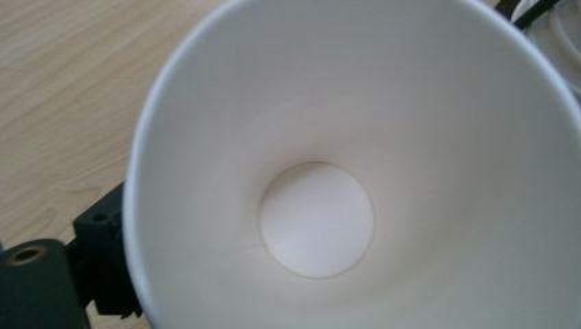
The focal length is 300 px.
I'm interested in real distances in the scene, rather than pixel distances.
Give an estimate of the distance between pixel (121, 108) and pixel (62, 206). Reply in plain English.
They're about 0.061 m apart.
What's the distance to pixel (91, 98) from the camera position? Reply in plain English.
Looks like 0.174 m.
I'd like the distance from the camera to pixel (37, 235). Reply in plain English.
It's 0.153 m away.
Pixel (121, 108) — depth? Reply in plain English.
Its depth is about 0.172 m.
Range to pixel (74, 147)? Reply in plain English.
About 0.165 m from the camera.
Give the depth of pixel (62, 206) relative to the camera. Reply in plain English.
Looks like 0.157 m.
